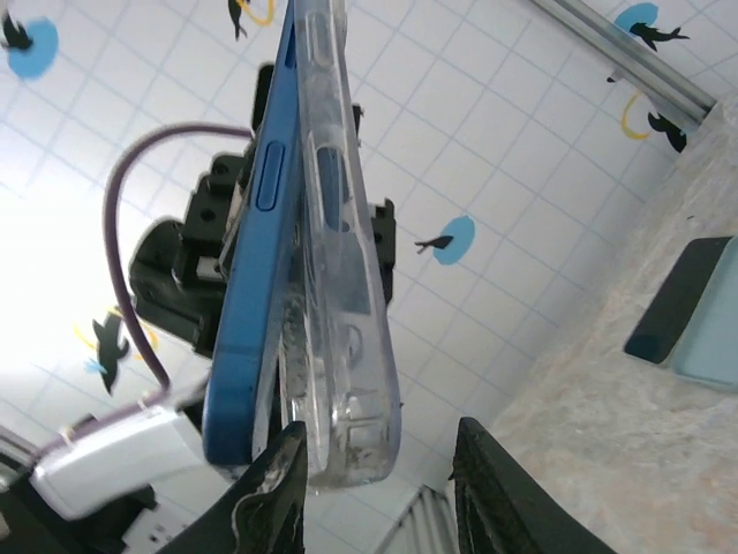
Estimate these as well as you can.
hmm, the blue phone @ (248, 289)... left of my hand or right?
left
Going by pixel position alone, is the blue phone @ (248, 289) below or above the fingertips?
above
